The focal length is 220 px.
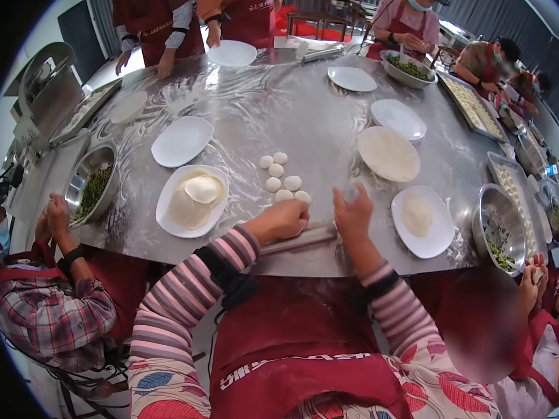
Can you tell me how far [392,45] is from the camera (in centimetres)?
80.9

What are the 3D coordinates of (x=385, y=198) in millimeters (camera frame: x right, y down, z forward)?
(258, -28, 479)

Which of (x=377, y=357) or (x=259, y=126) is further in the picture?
(x=259, y=126)

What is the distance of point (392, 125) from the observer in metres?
0.514

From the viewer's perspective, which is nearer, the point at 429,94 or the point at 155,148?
the point at 155,148

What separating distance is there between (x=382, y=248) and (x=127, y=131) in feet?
2.996

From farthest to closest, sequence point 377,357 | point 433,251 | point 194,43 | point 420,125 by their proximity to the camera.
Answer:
point 194,43 > point 420,125 > point 433,251 > point 377,357

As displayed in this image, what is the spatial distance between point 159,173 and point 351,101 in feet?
2.109

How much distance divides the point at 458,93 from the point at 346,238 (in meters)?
1.127

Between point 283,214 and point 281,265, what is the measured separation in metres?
0.136

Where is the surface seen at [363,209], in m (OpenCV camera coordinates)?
(0.142, 0.000, 0.346)

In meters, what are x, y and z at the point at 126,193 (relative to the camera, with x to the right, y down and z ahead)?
(-0.447, -0.045, 0.506)

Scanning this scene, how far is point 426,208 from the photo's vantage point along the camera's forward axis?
44.7 centimetres

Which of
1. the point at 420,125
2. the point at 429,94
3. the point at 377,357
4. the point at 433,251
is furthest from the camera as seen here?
the point at 429,94

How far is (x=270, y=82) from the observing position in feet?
2.232

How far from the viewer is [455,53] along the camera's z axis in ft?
5.028

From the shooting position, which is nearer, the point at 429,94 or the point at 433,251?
the point at 433,251

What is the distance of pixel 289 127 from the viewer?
56.9 cm

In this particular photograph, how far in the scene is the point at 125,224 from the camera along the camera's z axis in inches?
18.38

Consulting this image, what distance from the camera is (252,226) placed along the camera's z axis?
31.8 centimetres

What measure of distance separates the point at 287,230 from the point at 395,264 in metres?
0.270

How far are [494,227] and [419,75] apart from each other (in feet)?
2.573

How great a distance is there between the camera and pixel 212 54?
0.627m
